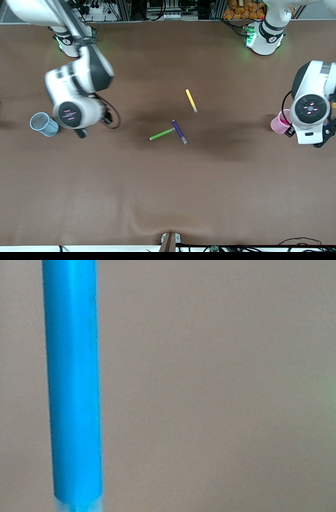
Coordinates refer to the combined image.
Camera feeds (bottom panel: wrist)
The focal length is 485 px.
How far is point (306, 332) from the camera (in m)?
0.45
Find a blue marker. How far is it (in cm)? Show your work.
Location: (70, 360)
Edge pixels: (48, 383), (100, 382)
Apparent size = sqrt((100 - 48)^2 + (383 - 382)^2) = 52 px
True size ≈ 1.4 cm
Distance = focal length * true size / apparent size = 485 * 1.4 / 52 = 13.1 cm
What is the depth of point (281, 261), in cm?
40.8
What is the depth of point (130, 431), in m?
0.40
